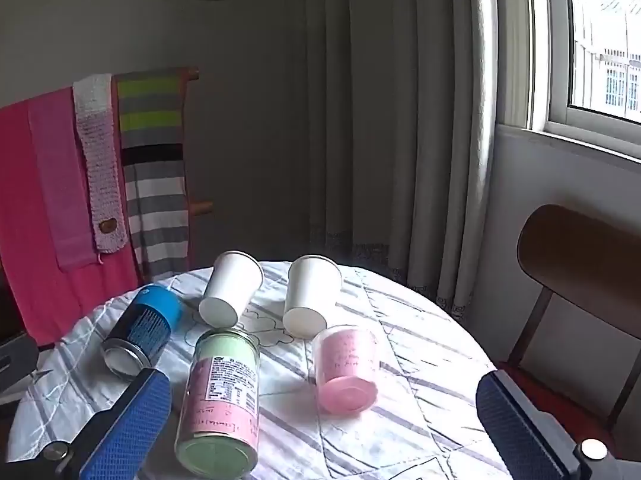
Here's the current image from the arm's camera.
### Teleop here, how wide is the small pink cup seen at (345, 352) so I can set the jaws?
5.6 centimetres

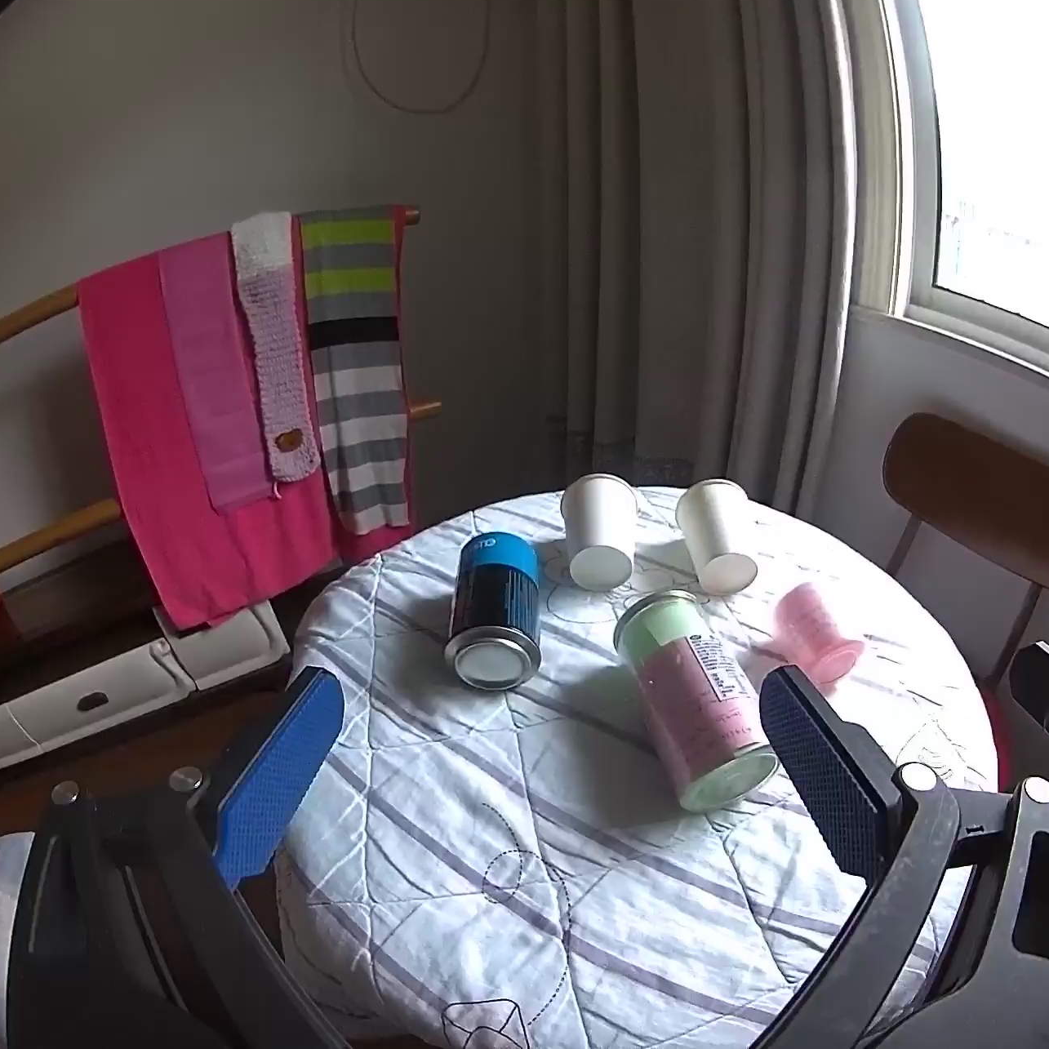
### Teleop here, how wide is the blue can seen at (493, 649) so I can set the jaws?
5.8 centimetres

